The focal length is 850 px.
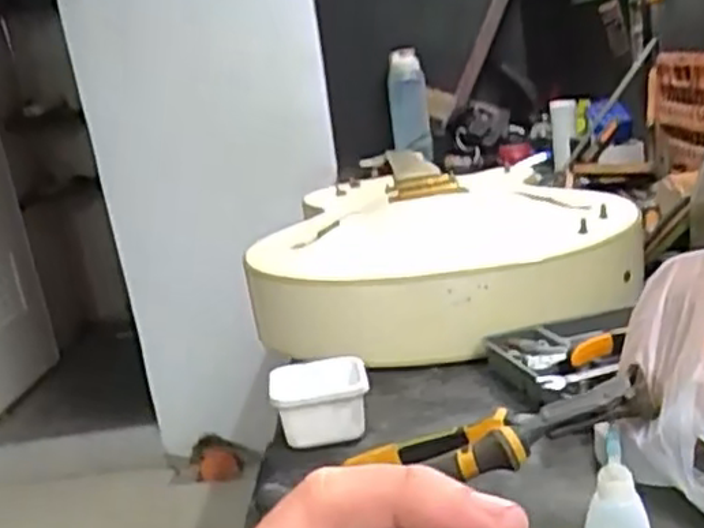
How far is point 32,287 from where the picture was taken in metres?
2.68

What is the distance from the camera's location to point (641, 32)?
4.690ft

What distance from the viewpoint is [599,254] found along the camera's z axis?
76.3 centimetres

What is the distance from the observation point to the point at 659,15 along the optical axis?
1.33 meters

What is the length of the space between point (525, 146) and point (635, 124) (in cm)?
29.8

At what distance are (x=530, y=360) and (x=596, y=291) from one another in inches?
5.86

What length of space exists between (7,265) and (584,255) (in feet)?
7.47

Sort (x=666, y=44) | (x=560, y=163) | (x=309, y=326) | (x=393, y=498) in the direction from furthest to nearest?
1. (x=560, y=163)
2. (x=666, y=44)
3. (x=309, y=326)
4. (x=393, y=498)

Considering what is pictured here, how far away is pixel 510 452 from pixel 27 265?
2528mm

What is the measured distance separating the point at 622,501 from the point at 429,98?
1708 millimetres

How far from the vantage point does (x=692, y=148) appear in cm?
121.7

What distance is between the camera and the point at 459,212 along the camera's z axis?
0.95m

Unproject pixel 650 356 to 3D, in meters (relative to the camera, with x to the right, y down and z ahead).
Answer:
(0.183, 0.057, 0.509)

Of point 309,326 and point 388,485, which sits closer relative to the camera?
point 388,485

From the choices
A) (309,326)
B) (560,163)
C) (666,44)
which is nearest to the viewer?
(309,326)

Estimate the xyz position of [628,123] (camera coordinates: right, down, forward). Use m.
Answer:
(0.481, -0.241, 1.489)

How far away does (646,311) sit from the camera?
1.748 feet

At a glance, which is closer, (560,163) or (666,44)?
(666,44)

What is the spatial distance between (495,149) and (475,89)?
0.17 metres

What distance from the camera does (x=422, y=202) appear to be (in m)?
0.99

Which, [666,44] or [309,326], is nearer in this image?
[309,326]

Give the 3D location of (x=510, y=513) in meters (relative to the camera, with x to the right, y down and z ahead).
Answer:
(0.032, 0.051, 0.167)

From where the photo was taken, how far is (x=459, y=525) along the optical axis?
6.63 inches
